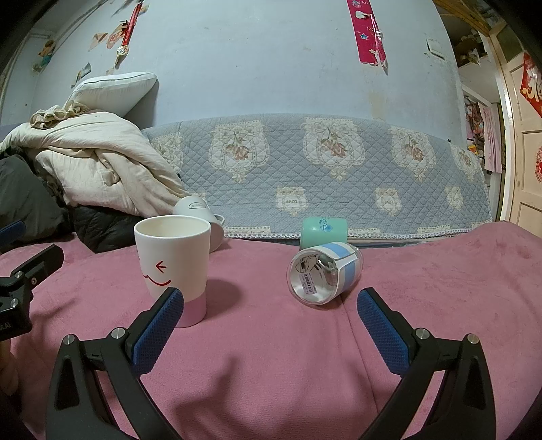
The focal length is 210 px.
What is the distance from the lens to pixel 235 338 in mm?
190

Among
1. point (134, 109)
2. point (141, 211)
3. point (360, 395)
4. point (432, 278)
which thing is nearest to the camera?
point (360, 395)

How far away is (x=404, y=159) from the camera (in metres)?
0.54

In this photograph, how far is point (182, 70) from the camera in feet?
2.02

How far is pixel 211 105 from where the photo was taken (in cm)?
65.6

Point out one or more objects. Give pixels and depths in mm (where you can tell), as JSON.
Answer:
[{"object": "glass cup", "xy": [322, 276]}, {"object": "pink bed cover", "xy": [271, 355], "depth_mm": 173}]

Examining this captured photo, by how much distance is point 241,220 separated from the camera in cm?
55.2

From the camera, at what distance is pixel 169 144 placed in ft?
2.04

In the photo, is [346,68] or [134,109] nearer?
[346,68]

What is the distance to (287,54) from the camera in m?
0.57

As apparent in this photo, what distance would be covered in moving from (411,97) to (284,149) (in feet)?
1.93

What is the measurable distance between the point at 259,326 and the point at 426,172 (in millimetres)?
681

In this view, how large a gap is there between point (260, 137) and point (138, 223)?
50.3cm

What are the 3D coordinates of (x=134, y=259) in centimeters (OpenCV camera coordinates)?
(-24.6, 5.6, 31.6)

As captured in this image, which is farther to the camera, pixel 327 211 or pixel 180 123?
pixel 180 123

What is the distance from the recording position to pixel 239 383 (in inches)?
5.36

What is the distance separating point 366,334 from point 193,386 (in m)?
0.20

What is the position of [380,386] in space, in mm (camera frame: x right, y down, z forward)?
(104, 151, 134)
